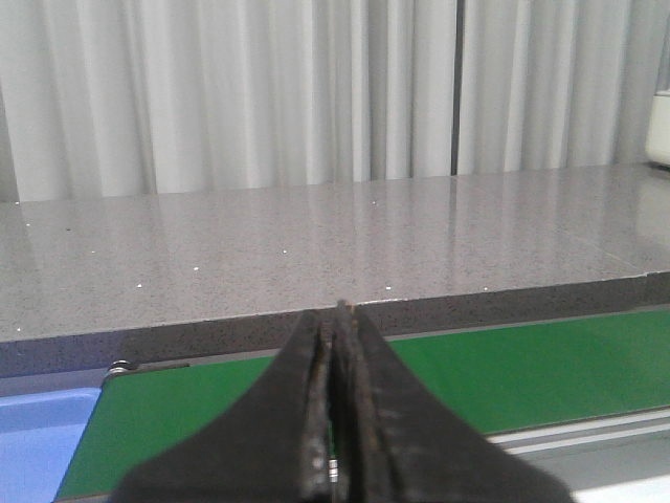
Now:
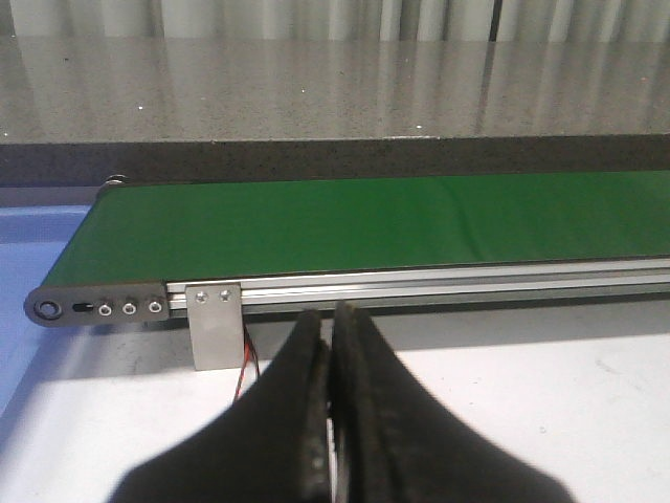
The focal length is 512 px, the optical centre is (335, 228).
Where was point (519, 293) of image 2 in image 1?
hidden
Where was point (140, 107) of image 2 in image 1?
[139, 285]
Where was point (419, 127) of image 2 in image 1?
[388, 288]
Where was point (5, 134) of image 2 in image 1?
[19, 329]
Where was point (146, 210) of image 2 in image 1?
[146, 400]
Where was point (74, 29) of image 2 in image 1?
[75, 194]
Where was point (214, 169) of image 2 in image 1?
[207, 344]
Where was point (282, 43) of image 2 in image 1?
[265, 193]
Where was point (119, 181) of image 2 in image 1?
[122, 368]
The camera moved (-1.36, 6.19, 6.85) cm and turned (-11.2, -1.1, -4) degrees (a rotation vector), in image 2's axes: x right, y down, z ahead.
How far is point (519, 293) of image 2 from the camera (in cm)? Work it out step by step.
Same point in image 1: hidden, so can't triangulate
Depth by eye ~ 36.0 cm
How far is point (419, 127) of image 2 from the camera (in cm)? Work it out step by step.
Same point in image 1: (388, 288)
Lens distortion: small
Without the rotation = (388, 288) rotated by (11.2, 1.1, 4) degrees = (397, 192)
Disparity in y = 192 - 127 = 65 px
Pixels from centre = 192 - 228 = -36 px
Depth = (focal length * move down - pixels from centre * move ahead) / disparity = (512 * 6.19 - (-36) * 6.85) / 65 = (3169.28 - (-246.6)) / 65 = 3415.88 / 65 = 52.6 cm
